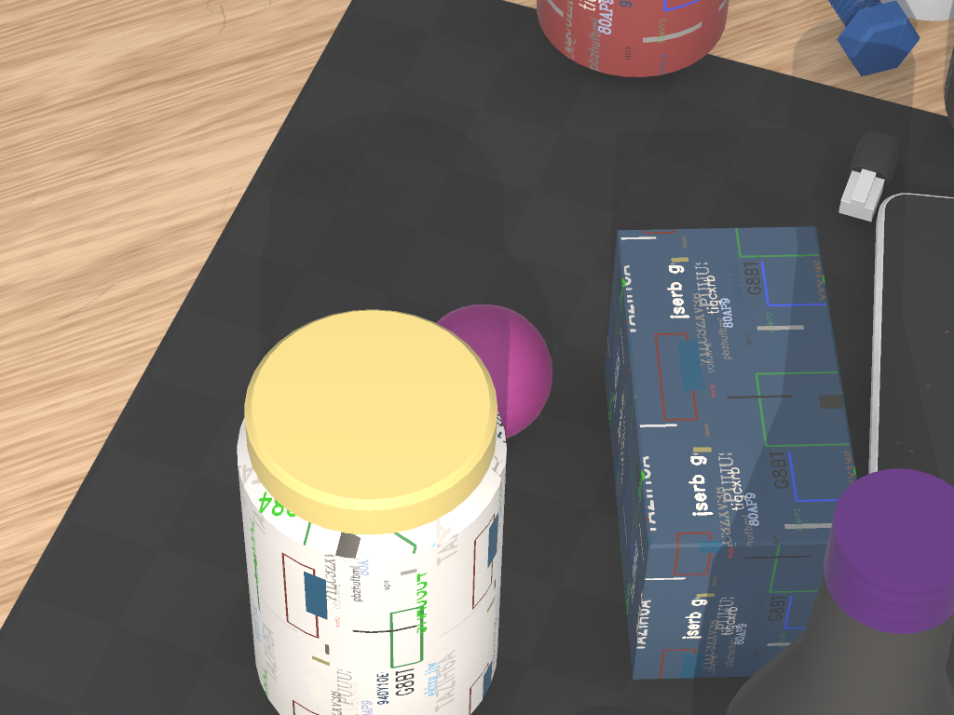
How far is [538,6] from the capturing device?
94.4 centimetres

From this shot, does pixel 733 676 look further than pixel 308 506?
Yes

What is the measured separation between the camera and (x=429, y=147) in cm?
91.6

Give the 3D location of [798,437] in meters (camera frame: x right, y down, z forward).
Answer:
(0.093, 0.023, 0.751)

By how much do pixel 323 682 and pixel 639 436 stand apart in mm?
114

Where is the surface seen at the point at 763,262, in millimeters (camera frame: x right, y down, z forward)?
(87, -29, 792)

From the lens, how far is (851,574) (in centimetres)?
53.4

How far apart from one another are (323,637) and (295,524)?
45 mm

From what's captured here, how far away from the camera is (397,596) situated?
69.4 centimetres

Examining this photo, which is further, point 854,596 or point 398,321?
point 398,321

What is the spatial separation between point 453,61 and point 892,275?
181 millimetres

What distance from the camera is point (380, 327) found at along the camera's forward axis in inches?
27.64

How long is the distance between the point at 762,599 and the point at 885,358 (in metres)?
0.132

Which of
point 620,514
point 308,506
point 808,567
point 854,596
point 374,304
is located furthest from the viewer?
point 374,304

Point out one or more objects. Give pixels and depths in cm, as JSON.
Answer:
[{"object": "box", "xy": [722, 442], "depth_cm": 74.9}]

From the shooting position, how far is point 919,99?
936 mm

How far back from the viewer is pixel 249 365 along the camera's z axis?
0.854m

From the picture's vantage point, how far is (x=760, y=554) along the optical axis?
732 mm
